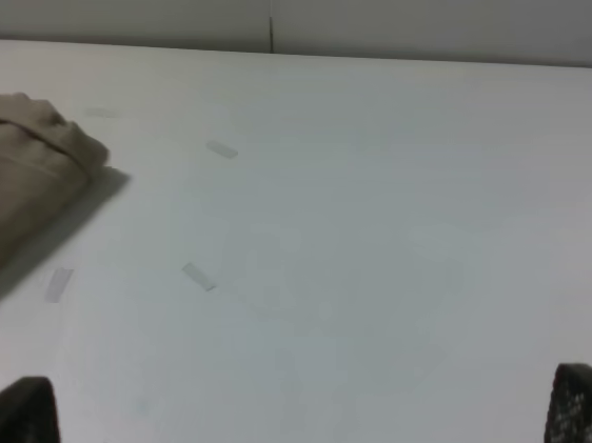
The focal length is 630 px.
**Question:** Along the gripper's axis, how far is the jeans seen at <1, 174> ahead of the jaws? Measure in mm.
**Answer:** 340

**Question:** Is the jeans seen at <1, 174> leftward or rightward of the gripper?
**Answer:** left

